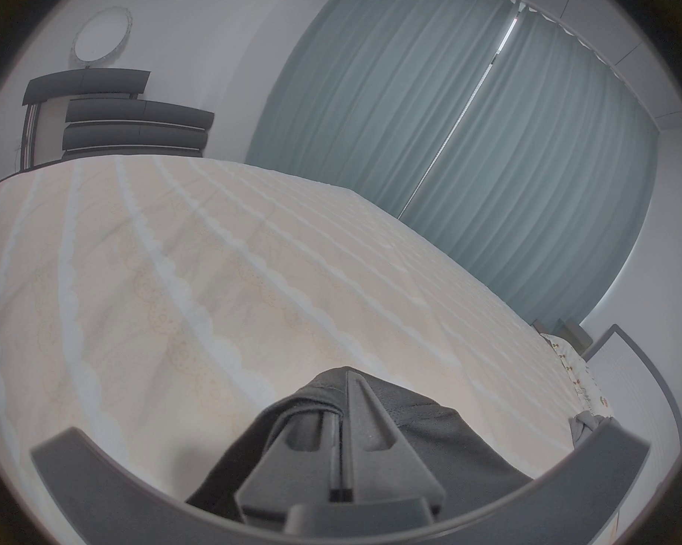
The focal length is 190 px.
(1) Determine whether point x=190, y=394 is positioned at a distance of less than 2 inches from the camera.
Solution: no
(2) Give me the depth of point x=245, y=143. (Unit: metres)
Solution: 1.584 metres from the camera.
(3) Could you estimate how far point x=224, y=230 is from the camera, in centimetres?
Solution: 18.6 centimetres or so.
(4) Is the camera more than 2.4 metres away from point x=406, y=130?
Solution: no
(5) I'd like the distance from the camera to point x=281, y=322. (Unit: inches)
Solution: I'd say 5.3 inches.
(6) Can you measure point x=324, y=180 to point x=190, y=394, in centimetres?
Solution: Close to 154.5 centimetres.
